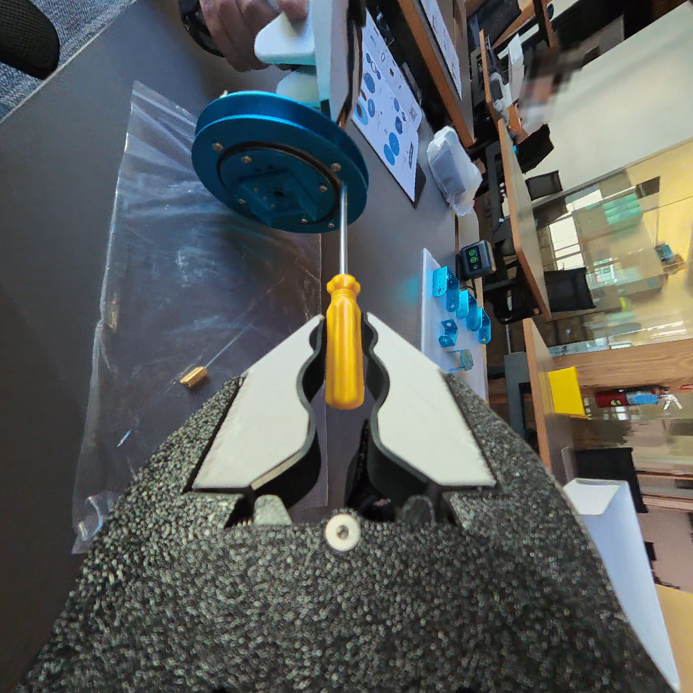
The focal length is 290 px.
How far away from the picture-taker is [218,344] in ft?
0.698

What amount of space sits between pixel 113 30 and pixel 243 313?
0.681 feet

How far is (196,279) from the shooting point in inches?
8.29

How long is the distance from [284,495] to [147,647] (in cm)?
3.3

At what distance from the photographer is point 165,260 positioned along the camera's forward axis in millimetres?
197

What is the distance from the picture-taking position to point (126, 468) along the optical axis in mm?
161

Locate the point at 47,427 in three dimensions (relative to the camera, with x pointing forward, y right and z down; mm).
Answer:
(142, -146, 40)

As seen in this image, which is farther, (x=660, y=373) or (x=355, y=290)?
(x=660, y=373)

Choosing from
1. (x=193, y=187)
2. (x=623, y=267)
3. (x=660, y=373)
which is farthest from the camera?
(x=623, y=267)

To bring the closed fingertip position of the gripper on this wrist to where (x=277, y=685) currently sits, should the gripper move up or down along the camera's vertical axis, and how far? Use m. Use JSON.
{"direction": "down", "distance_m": 0.058}

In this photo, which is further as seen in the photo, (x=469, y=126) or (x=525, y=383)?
(x=525, y=383)

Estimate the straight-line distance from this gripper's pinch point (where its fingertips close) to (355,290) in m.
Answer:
0.015

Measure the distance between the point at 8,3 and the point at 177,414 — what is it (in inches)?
14.94

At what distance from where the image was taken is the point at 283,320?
26.2cm

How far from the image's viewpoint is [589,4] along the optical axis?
4.652m

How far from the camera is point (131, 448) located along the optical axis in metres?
0.164

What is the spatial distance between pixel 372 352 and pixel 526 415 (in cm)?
142.4

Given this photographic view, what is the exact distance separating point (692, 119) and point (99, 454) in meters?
6.583

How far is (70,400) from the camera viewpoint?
0.491 feet

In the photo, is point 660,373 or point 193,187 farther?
point 660,373

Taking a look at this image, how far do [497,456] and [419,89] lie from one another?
4.594 ft

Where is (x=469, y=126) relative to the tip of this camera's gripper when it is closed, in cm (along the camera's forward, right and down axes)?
(91.2, 45.0, -79.0)

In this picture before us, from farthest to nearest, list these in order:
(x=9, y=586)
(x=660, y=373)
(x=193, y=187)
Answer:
(x=660, y=373) > (x=193, y=187) > (x=9, y=586)

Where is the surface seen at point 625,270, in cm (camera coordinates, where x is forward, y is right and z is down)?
(385.9, 370.5, -101.3)

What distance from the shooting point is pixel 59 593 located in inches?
5.29

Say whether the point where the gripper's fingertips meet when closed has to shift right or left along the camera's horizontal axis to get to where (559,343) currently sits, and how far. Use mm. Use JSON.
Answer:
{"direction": "right", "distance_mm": 2865}

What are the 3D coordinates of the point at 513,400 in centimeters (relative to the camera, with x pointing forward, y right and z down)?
(123.7, 71.0, 22.9)
